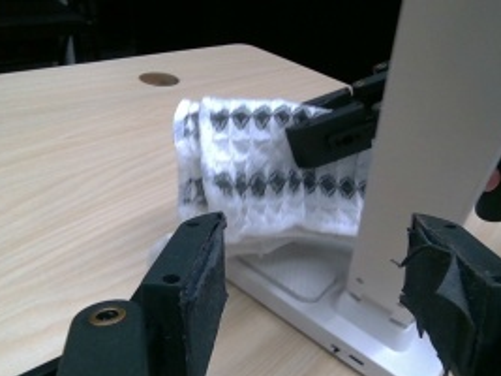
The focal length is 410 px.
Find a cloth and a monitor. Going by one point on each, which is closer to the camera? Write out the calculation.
Cloth: pixel (284, 202), depth ≈ 21.3 cm
Monitor: pixel (475, 51), depth ≈ 11.6 cm
Depths: 11.6 < 21.3
Closer to the camera: monitor
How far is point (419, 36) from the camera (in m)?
0.121
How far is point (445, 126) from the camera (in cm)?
13.4
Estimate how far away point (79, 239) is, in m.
0.265
